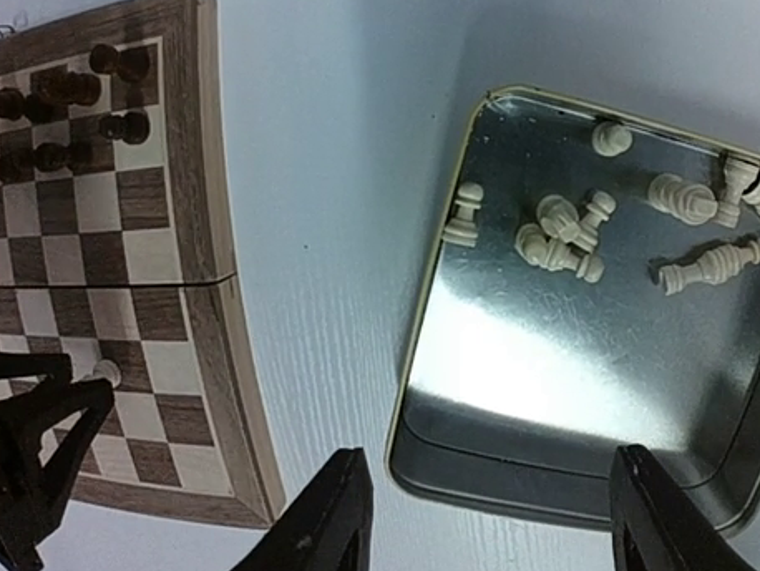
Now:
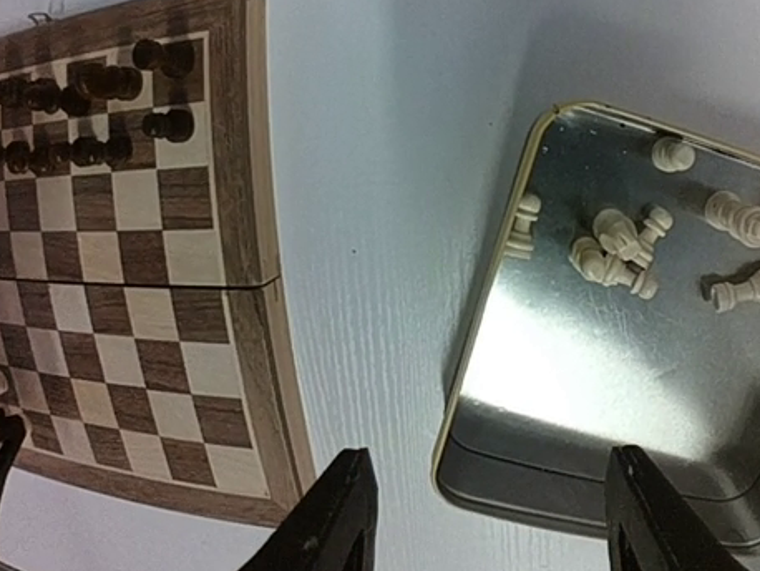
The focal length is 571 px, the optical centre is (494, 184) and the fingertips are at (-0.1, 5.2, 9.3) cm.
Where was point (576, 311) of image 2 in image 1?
[524, 298]
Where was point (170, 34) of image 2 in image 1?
[126, 40]
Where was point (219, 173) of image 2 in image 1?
[174, 173]
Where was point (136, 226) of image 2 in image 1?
[97, 228]
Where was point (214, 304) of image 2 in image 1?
[173, 302]
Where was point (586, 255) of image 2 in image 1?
[529, 240]
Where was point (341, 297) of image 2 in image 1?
[294, 293]
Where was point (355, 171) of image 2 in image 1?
[305, 168]
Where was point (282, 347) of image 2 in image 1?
[240, 343]
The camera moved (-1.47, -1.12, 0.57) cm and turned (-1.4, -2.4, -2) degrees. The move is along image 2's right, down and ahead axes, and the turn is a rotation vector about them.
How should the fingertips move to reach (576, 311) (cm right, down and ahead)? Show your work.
Match in image 1: (524, 298)
Lens distortion: small
With the camera's turn undone = (524, 298) rotated by (1.4, 2.4, 2) degrees = (544, 285)
Shift in x = 544 − 576 = -32 px
Pixels from centre = 544 − 494 = 50 px
Depth = (focal length × move right − pixels from centre × move ahead) ÷ shift = (571 × (-1.47) − 50 × 0.57) ÷ (-32) = (-839.37 − 28.5) ÷ (-32) = -867.87 ÷ (-32) = 27.1 cm
Right of the camera = (x − centre x) × depth ÷ focal length = (576 − 494) × 27.1 ÷ 571 = 3.9 cm
Down from the camera = (y − centre y) × depth ÷ focal length = (311 − 184) × 27.1 ÷ 571 = 6.0 cm
From the fingertips = (right, down, depth) − fingertips = (3.9, 6.0, 27.1) − (-0.1, 5.2, 9.3) = (4.0, 0.8, 17.8) cm
Would closing now pinch that exact spot? no
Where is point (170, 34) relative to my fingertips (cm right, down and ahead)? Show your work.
Match in image 1: (126, 40)
Lens distortion: too large to triangulate
Depth ≈ 23.7 cm
Right of the camera ≈ -15.5 cm
Down from the camera ≈ -7.2 cm
From the fingertips = (right, down, depth) − fingertips = (-15.5, -7.2, 23.7) − (-0.1, 5.2, 9.3) = (-15.4, -12.4, 14.4) cm
Would closing now pinch that exact spot? no
